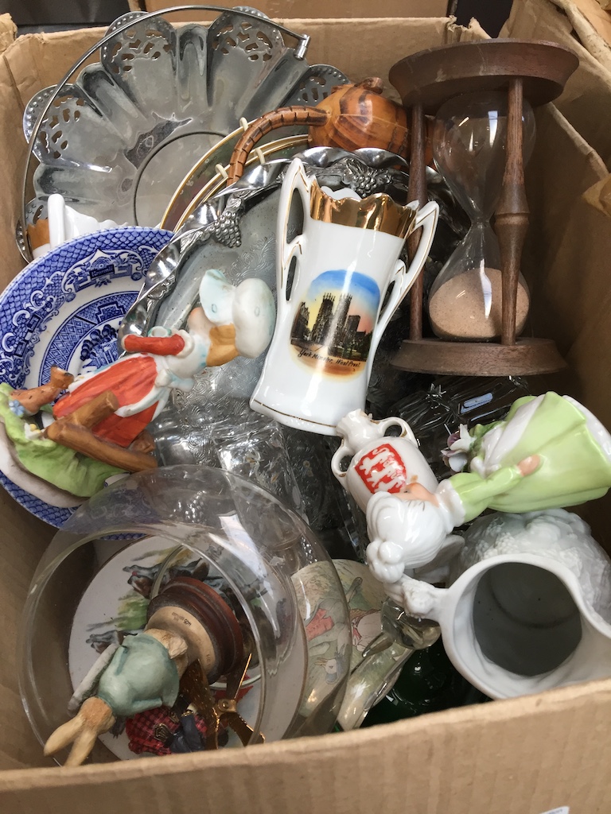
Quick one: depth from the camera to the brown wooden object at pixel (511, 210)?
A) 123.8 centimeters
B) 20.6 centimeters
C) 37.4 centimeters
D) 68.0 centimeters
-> C
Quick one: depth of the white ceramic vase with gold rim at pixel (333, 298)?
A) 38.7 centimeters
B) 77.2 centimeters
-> A
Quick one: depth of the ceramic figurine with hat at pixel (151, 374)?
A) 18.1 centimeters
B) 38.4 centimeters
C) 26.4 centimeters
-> B
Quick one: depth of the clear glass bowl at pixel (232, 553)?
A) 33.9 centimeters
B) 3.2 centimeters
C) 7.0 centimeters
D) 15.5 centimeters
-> A
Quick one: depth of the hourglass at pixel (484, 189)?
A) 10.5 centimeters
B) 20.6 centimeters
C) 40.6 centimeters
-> C
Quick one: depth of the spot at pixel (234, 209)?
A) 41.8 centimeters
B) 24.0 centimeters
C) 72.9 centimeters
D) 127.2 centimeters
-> A
